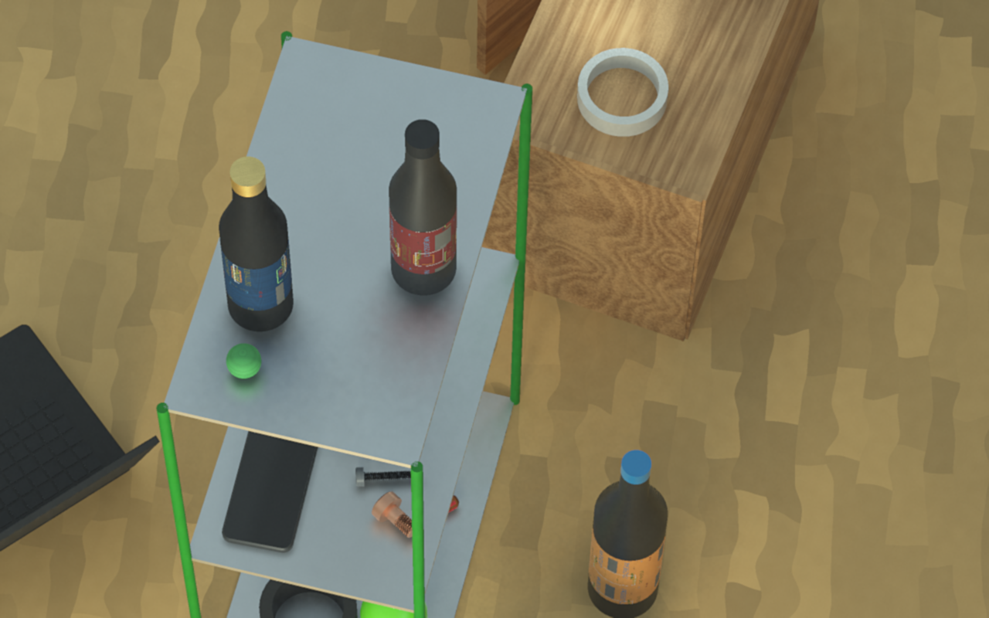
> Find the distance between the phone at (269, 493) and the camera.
Maybe 3.37m.
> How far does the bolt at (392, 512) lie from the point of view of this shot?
Roughly 3.34m.
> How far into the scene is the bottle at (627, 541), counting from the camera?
About 3.50m.
